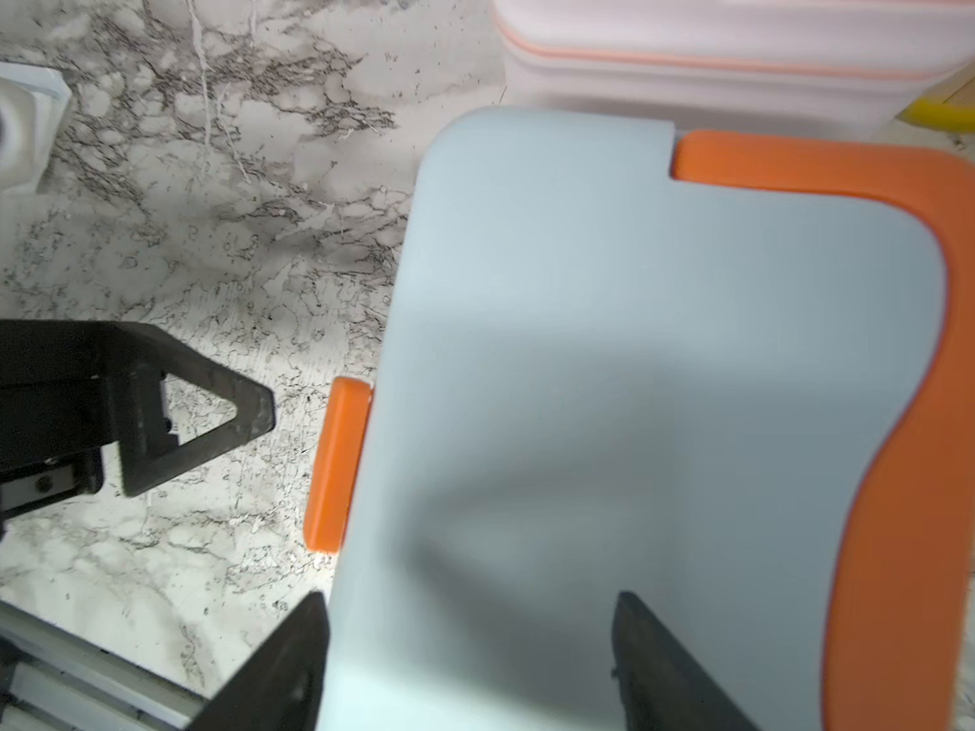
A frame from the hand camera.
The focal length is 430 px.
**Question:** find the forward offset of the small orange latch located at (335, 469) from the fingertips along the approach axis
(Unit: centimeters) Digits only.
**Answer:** 3.9

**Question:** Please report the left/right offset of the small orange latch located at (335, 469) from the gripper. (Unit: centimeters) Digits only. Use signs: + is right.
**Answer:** -4.1

